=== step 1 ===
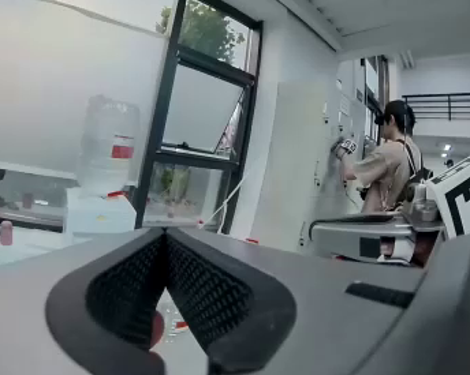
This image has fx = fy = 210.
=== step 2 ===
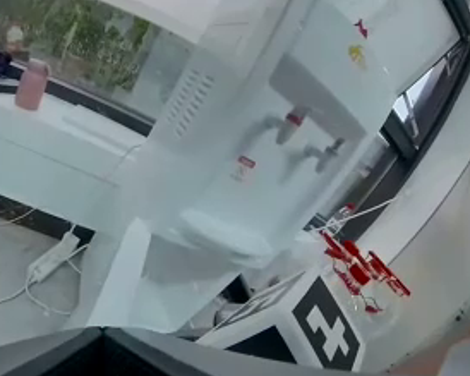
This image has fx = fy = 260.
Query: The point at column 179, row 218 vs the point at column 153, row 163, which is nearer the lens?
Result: point at column 179, row 218
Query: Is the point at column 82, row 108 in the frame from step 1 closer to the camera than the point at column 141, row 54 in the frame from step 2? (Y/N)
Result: N.
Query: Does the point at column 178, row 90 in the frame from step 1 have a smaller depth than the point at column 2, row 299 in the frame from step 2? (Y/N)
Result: N.
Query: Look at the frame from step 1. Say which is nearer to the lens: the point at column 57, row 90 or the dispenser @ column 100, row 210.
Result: dispenser @ column 100, row 210
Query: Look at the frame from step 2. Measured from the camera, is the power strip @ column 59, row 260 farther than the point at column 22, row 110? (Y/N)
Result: Y.
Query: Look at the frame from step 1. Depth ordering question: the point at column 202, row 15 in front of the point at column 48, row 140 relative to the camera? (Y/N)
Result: N.
